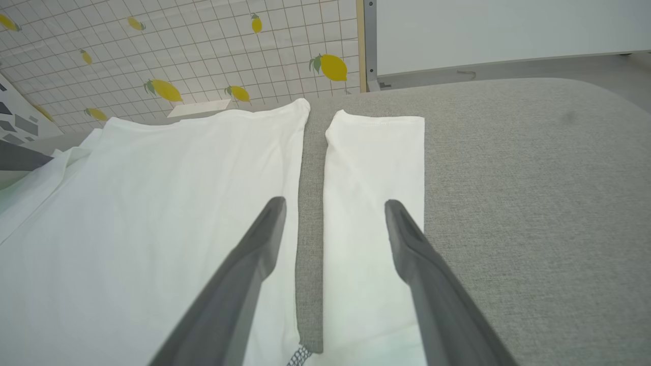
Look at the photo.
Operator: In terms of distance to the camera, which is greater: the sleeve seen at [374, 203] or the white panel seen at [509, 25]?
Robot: The white panel
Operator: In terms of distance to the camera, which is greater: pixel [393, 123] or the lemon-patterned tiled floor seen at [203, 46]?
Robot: The lemon-patterned tiled floor seen at [203, 46]
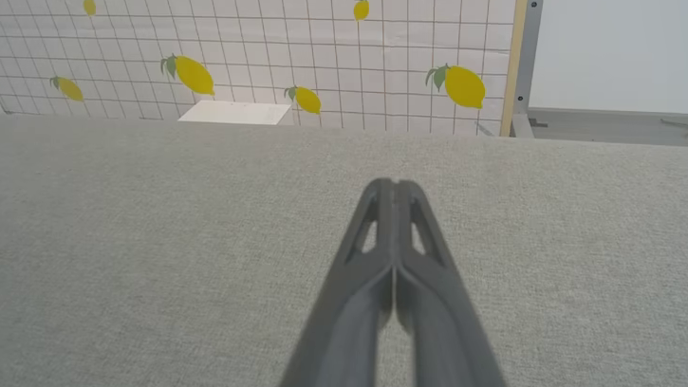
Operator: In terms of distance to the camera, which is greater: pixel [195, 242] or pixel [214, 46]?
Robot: Pixel [214, 46]
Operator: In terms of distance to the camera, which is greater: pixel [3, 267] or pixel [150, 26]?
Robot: Pixel [150, 26]
